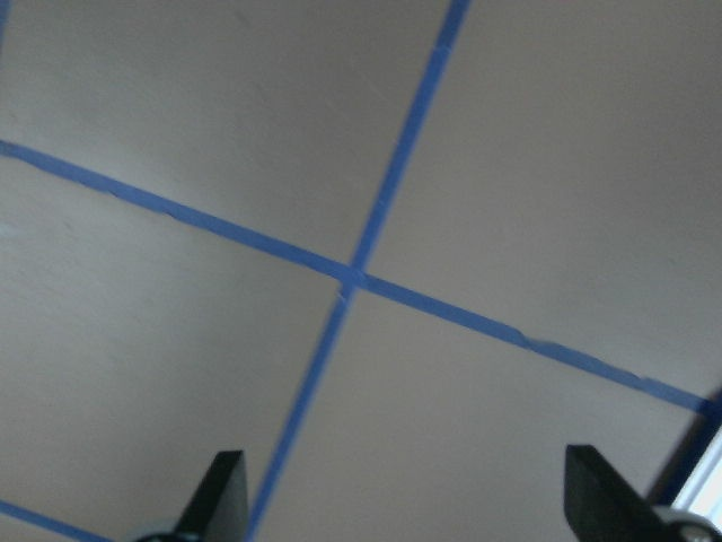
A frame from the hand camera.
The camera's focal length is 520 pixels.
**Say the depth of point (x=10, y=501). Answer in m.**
0.360 meters.

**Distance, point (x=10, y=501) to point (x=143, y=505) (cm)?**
9.5 centimeters.

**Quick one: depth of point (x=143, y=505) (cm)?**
35.6 centimeters.

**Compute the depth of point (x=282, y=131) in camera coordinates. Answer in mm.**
299 millimeters.

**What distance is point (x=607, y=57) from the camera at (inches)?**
11.2 inches.

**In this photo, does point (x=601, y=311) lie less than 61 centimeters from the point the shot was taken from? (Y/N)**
Y.

